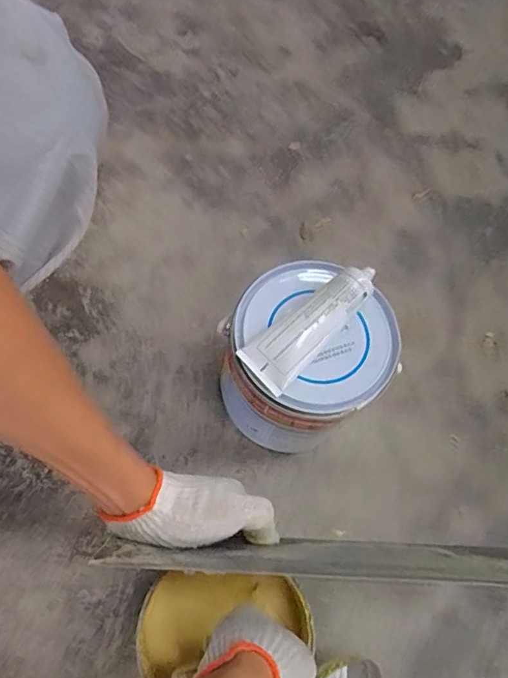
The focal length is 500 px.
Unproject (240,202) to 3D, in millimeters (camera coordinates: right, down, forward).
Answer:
(-21, -187, 721)

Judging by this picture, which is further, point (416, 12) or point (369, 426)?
point (416, 12)

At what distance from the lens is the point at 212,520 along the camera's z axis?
34.5cm

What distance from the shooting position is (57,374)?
0.296 m

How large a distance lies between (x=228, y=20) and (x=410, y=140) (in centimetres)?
36.8

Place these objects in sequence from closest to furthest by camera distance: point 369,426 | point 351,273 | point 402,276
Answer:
point 351,273 → point 369,426 → point 402,276

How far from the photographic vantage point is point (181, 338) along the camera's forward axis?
62.1 centimetres

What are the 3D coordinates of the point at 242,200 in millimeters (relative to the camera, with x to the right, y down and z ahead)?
(-20, -190, 723)

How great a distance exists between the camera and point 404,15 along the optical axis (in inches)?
35.50

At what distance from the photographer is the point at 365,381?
0.450 metres

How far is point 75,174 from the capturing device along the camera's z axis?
1.008 feet

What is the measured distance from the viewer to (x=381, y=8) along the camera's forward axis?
91.7cm

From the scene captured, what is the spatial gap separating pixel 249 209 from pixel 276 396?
1.192 feet

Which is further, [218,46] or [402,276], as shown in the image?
[218,46]

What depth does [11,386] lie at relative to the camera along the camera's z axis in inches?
11.08

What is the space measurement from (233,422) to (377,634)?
275mm

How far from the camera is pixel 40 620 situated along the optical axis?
0.476 metres

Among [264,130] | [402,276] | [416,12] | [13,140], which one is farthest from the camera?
[416,12]

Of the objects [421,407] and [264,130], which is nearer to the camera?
[421,407]

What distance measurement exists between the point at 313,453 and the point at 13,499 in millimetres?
341

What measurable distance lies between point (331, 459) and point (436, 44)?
0.746 m

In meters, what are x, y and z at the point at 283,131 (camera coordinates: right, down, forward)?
(0.041, -0.308, 0.787)

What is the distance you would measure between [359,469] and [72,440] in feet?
1.182
